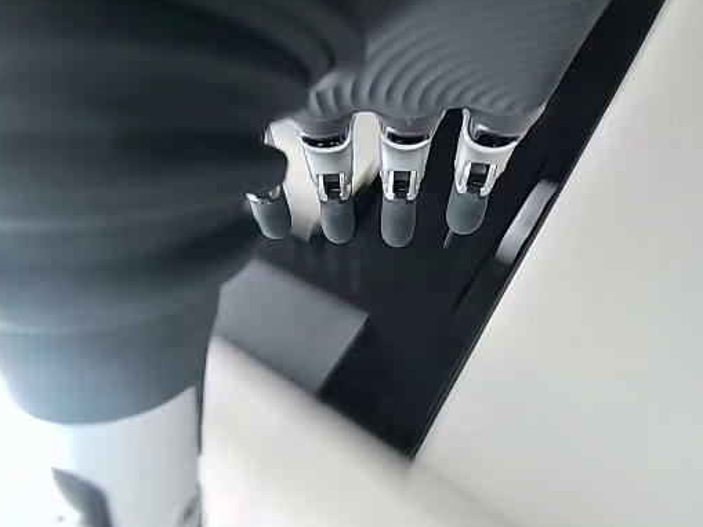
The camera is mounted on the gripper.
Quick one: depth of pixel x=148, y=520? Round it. Close to 0.07 m.
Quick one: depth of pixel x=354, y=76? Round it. Close to 0.08 m.
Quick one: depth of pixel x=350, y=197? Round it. Close to 0.19 m.
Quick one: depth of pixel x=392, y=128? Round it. Close to 0.14 m.
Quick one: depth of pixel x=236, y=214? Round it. Close to 0.06 m.
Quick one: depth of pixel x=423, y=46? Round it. Close to 0.07 m.
